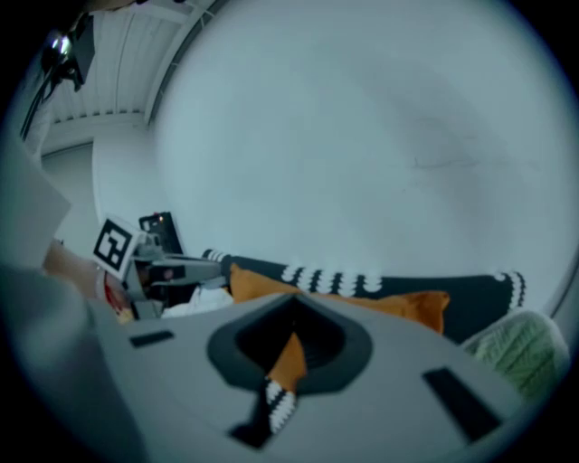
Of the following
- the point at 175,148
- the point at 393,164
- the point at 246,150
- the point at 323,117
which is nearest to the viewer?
the point at 393,164

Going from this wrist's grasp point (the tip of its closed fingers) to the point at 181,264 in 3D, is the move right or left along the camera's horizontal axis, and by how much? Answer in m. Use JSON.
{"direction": "left", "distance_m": 0.145}

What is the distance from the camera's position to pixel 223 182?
607mm

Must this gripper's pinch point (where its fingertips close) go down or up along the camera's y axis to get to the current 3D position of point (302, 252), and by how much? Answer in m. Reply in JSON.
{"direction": "down", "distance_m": 0.036}

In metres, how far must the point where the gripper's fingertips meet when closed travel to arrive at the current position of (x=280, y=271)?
0.391

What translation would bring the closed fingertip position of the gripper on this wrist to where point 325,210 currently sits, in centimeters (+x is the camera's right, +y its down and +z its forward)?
(10.1, -10.3, 28.2)

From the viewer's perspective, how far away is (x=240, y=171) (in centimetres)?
52.4

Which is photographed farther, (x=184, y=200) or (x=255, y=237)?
(x=184, y=200)

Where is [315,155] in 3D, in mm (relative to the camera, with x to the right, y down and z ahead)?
(63, -204, 355)

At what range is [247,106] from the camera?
1.343 feet

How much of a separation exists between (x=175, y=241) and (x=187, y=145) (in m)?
1.174

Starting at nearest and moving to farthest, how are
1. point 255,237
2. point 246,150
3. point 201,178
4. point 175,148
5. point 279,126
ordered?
point 279,126 < point 246,150 < point 255,237 < point 201,178 < point 175,148

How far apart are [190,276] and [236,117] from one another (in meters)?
0.613

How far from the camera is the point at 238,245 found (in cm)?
67.3

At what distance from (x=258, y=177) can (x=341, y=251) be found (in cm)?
39.1

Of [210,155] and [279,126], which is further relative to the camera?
[210,155]

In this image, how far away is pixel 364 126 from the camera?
0.870 feet

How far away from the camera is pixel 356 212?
34.3 cm

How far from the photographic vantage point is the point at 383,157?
269 mm

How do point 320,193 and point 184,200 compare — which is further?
point 184,200

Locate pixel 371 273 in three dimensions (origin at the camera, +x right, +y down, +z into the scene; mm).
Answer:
(231, 136, 358)

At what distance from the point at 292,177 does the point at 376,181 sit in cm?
24.2

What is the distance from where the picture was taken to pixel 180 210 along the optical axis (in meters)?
1.090

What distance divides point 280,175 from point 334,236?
25.9 cm

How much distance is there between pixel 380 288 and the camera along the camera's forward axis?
30.4 centimetres

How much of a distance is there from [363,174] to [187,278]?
1.348ft

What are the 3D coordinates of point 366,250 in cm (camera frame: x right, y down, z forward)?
(20.8, 6.4, 35.2)
